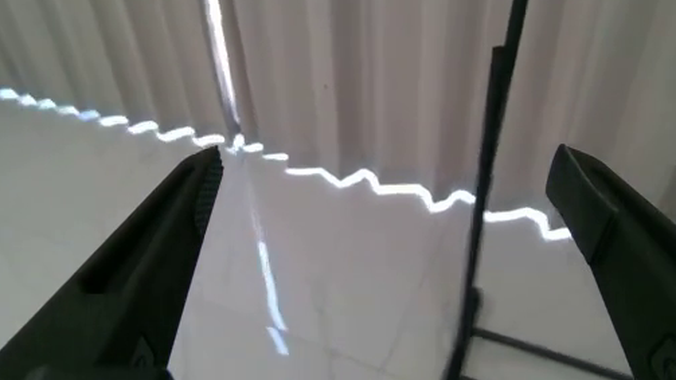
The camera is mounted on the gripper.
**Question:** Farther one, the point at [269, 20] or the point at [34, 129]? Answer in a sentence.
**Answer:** The point at [34, 129] sits farther back.

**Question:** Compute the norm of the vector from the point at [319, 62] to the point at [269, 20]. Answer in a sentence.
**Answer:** I'd say 0.23 meters.

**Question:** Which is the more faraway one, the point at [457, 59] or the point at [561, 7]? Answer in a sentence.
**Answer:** The farther one is the point at [457, 59].

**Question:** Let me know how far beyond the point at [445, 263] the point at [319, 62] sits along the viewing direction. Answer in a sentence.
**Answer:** The point at [319, 62] is 0.23 meters farther back.

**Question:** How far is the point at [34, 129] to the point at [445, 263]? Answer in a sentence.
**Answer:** I get 1.95 meters.

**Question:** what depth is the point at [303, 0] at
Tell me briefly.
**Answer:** About 1.43 meters.

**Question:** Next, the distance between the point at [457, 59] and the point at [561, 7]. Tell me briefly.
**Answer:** Roughly 0.31 meters in a straight line.

